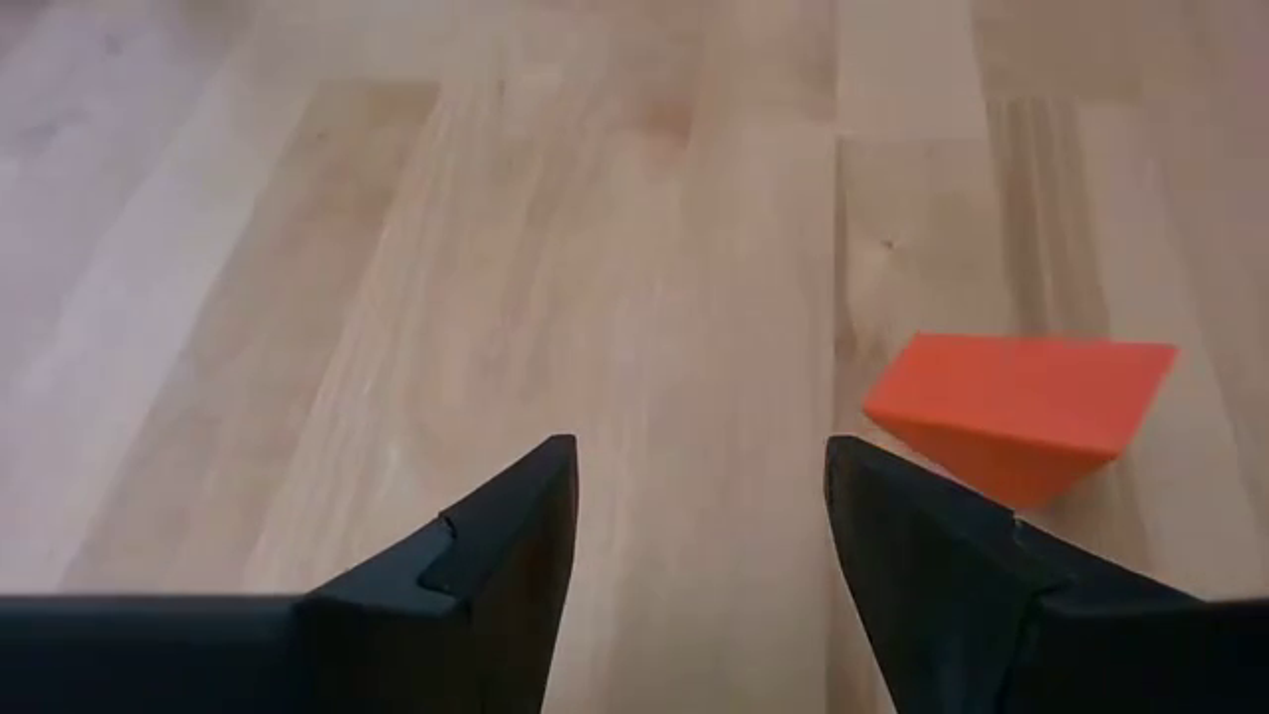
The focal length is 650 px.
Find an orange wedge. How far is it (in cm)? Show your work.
Position in the image: (1016, 405)
Opposite edges: (869, 418), (1138, 426)
Size in pixels = √((1138 - 869)² + (426 - 418)²) = 269 px
Actual size ≈ 5.5 cm
Distance from the camera = focal length · actual size / size in pixels = 650 · 5.5 / 269 = 13.3 cm
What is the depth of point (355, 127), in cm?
22.5
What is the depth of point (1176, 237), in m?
0.179
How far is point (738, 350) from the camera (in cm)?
17.4
